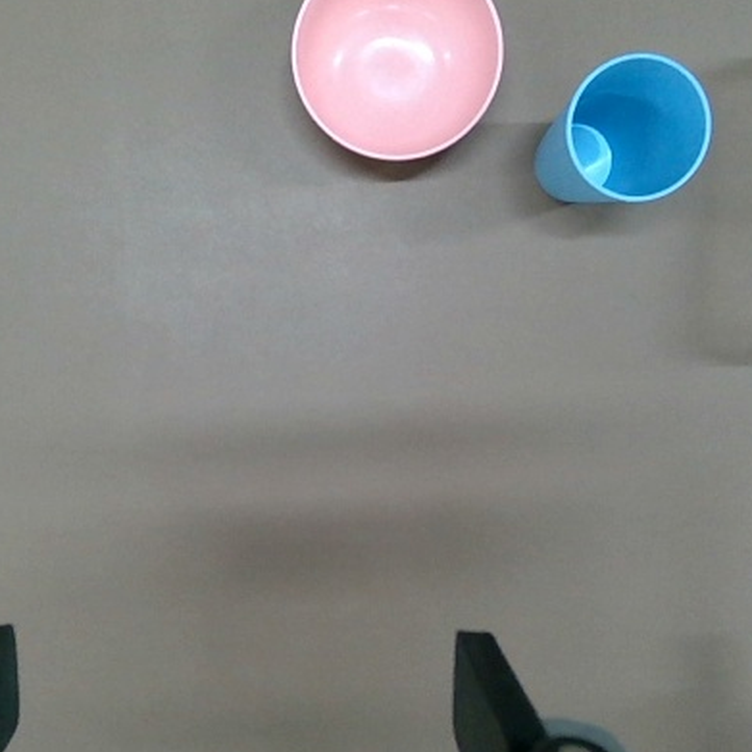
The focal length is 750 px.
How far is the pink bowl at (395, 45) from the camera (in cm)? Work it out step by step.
Actual size ≈ 13.6 cm
Opposite edges: (293, 51), (502, 51)
Size in pixels = 502 - 293 = 209 px
Distance from the camera = focal length * actual size / size in pixels = 750 * 13.6 / 209 = 48.8 cm
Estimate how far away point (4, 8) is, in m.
0.529
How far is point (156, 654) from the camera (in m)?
0.570
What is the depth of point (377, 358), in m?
0.546
